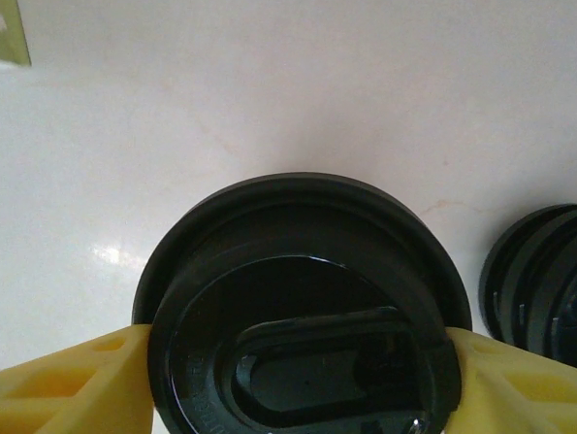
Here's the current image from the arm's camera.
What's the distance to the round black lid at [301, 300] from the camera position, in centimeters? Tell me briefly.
8.1 centimeters, roughly.
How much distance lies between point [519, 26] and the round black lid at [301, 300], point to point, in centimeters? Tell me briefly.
About 18.7 centimeters, straight-line.
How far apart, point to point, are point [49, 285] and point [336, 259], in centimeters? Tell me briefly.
Close to 22.3 centimeters.
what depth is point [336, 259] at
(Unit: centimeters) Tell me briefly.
Maybe 7.8 centimeters.
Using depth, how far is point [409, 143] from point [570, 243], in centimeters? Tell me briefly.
Estimated: 8.5 centimeters.
